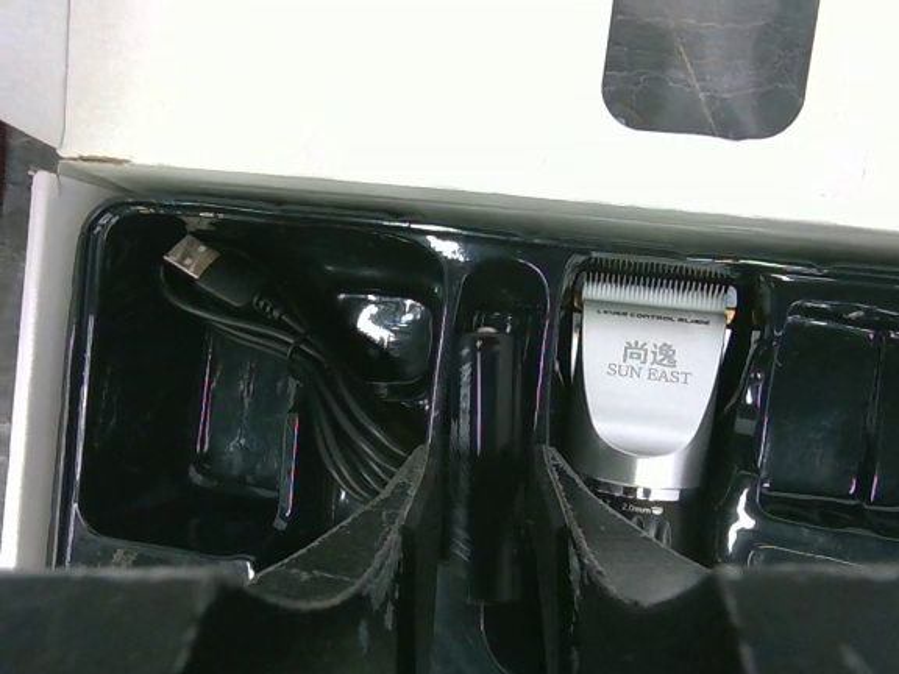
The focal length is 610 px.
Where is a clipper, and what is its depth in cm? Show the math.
Position in the image: (650, 339)
Endpoints: (574, 390), (712, 413)
Apparent size = √((712 − 574)² + (413 − 390)²) = 140 px
True size ≈ 3.6 cm
Distance from the camera = focal length × true size / apparent size = 610 × 3.6 / 140 = 15.7 cm
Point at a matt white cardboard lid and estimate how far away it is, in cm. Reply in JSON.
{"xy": [390, 97], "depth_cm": 14.8}
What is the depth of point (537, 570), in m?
0.151
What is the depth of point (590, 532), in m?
0.092
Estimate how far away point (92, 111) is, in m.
0.160
